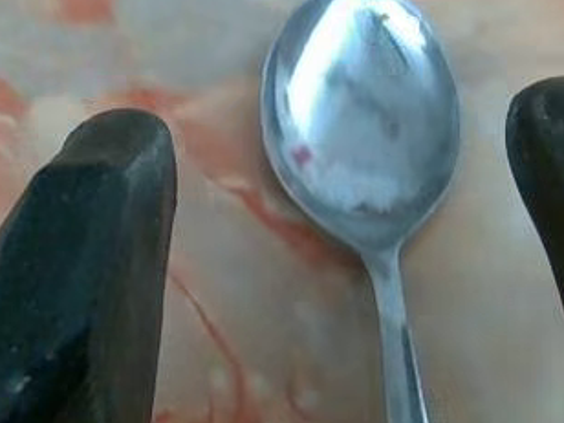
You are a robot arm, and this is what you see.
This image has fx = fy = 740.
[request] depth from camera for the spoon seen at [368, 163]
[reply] 5.3 inches
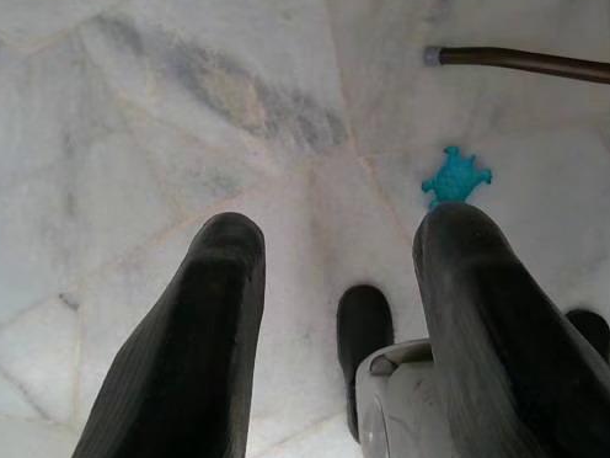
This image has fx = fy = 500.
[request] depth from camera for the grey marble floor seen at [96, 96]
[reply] 26.1 inches
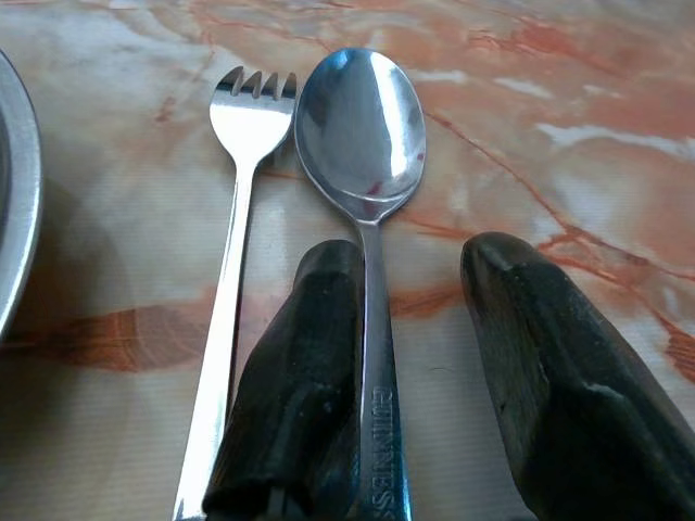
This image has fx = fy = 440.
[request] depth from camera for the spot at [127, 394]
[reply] 3.5 inches
